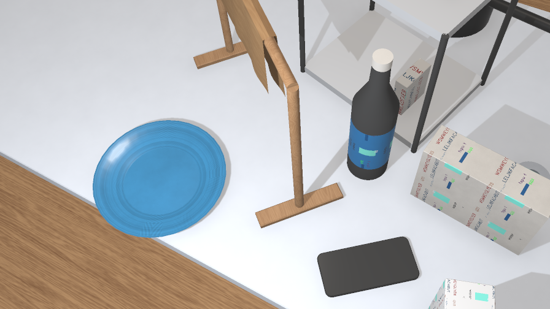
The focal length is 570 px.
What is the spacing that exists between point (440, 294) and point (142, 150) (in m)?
0.62

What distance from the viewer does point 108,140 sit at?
1136mm

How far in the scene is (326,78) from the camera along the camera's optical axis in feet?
3.82

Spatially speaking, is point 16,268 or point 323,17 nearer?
point 323,17

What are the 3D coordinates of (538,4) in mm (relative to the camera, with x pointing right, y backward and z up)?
(988, -2131, 564)

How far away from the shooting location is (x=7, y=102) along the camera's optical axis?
1.21 meters

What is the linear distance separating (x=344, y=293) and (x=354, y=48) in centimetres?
53.0

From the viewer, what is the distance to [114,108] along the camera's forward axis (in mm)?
1178

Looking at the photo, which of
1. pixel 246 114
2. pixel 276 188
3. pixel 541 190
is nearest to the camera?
pixel 541 190

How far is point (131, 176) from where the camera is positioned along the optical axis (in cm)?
108.4

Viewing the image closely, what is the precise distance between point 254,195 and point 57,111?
0.47 m

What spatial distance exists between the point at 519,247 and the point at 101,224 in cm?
125.4

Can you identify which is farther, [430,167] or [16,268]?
[16,268]

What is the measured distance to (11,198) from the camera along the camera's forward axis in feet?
6.02

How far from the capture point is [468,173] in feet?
2.88

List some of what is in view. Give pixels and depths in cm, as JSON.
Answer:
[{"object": "plate", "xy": [159, 178], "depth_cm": 107.8}, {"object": "bottle", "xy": [373, 121], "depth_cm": 89.3}, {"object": "box", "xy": [482, 189], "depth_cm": 88.3}, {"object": "phone", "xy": [367, 267], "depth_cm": 95.7}]

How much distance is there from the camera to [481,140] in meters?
1.08

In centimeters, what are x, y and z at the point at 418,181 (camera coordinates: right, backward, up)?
(24.9, -98.2, -4.7)
